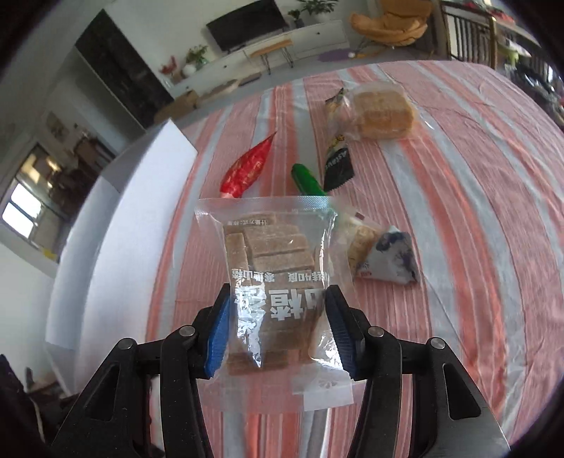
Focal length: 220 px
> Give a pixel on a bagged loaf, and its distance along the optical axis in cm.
(382,115), 20.4 centimetres
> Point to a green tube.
(307,181)
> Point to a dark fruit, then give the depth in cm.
Dark fruit not found
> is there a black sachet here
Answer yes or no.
Yes
